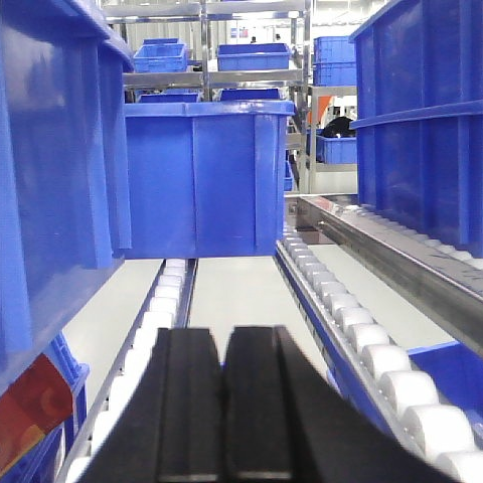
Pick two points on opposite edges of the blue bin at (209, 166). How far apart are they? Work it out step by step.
True size ≈ 16.9 cm
Endpoints: (209, 102), (211, 255)
Size in the image = √((211 − 209)² + (255 − 102)²) = 153 px
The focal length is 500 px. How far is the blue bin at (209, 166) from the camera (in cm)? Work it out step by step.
Distance = focal length × true size ÷ size in the image = 500 × 16.9 ÷ 153 = 55.2 cm
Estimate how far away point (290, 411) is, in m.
0.083
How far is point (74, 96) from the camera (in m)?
0.310
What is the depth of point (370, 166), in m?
0.854
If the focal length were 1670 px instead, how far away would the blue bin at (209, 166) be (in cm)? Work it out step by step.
Distance = focal length × true size ÷ size in the image = 1670 × 16.9 ÷ 153 = 184.5 cm
